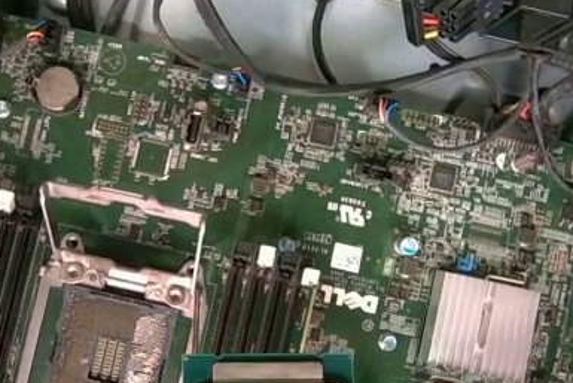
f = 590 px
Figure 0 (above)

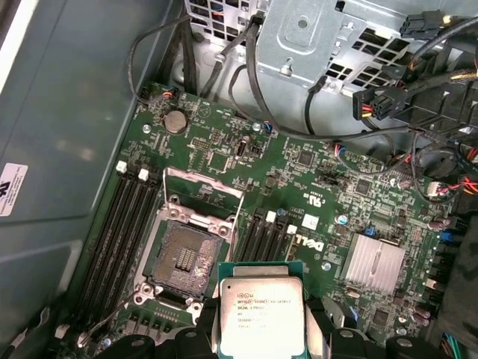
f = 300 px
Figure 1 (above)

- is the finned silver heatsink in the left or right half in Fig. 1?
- Right.
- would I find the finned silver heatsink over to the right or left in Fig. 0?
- Right.
